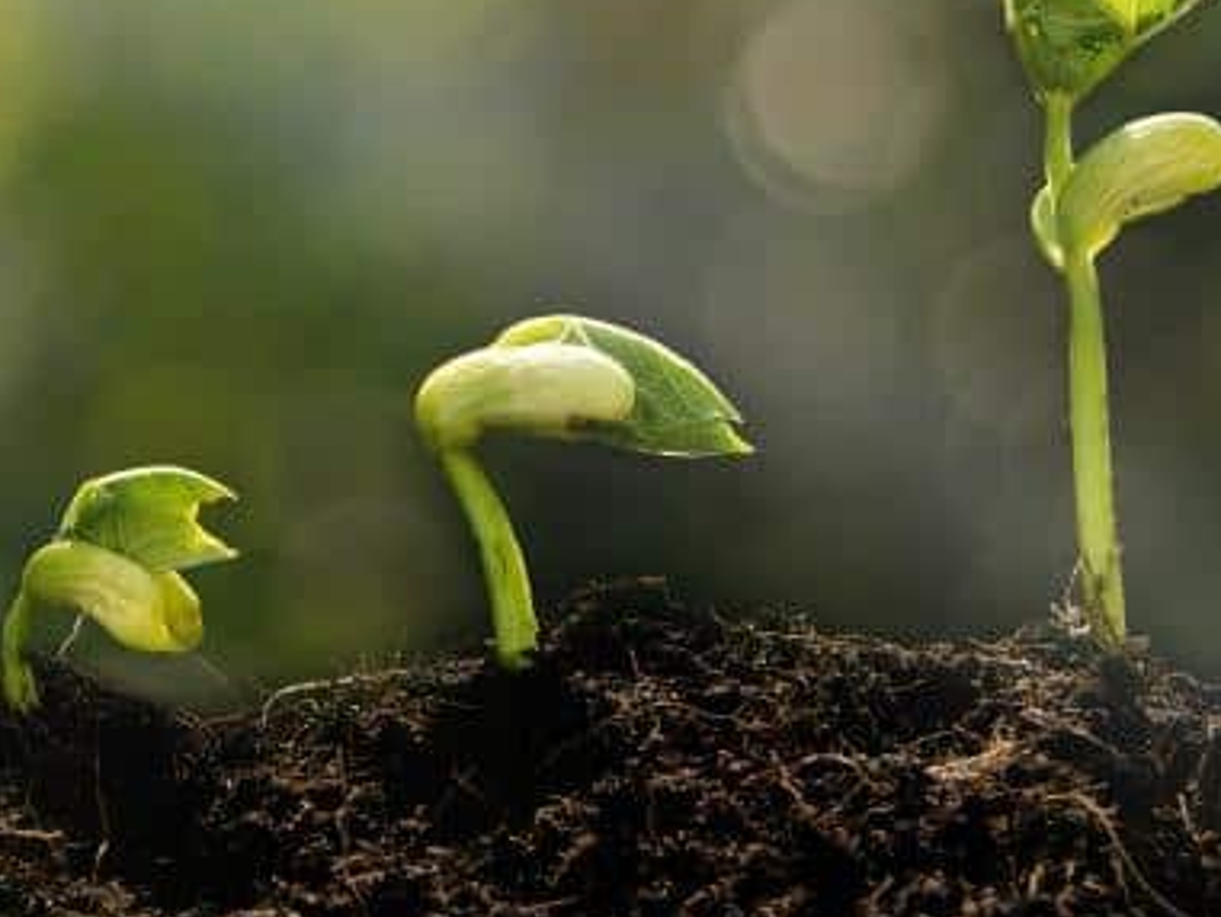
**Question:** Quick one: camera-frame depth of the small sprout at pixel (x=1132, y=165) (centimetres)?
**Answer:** 31.3 cm.

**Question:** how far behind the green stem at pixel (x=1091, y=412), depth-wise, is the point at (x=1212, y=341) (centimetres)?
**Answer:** 7.1 cm.

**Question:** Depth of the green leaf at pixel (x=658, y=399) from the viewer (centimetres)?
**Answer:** 32.3 cm.

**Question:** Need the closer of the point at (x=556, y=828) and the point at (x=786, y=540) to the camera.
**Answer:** The point at (x=556, y=828).

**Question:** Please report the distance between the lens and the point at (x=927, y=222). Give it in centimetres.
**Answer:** 40.5 cm.

